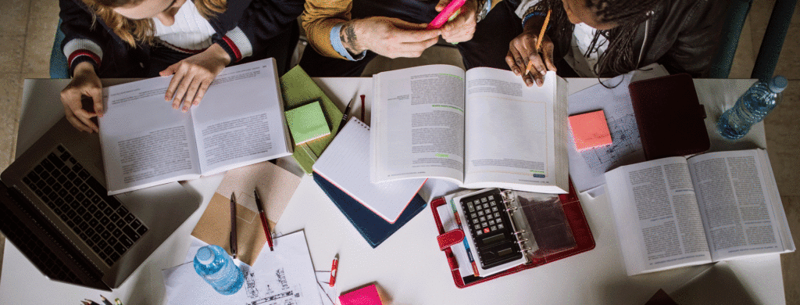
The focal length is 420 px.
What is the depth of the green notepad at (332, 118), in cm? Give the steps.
Opposite edges: (280, 77), (335, 136)
True size: about 20.9 cm
Size in pixels = sqrt((335 - 280)^2 + (136 - 77)^2) = 81 px
Depth = focal length * true size / size in pixels = 420 * 20.9 / 81 = 108.4 cm
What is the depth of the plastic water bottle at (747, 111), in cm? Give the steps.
Opposite edges: (722, 137), (784, 77)
True size: about 20.9 cm
Size in pixels = sqrt((784 - 722)^2 + (137 - 77)^2) = 86 px
Depth = focal length * true size / size in pixels = 420 * 20.9 / 86 = 102.1 cm
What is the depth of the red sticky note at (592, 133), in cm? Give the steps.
Opposite edges: (571, 134), (608, 126)
True size: about 9.6 cm
Size in pixels = sqrt((608 - 571)^2 + (134 - 126)^2) = 38 px
Depth = focal length * true size / size in pixels = 420 * 9.6 / 38 = 106.1 cm
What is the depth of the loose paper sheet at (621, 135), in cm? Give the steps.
Opposite edges: (661, 66), (579, 191)
True size: about 37.9 cm
Size in pixels = sqrt((661 - 579)^2 + (191 - 66)^2) = 149 px
Depth = focal length * true size / size in pixels = 420 * 37.9 / 149 = 106.8 cm
